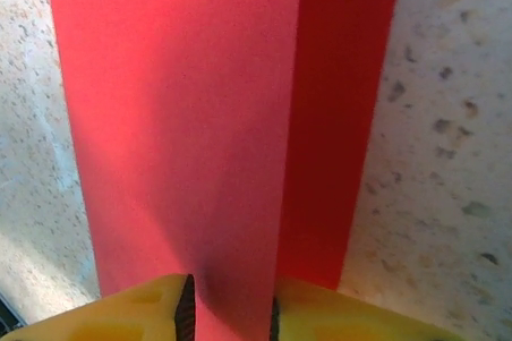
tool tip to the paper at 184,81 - 4.8 cm.
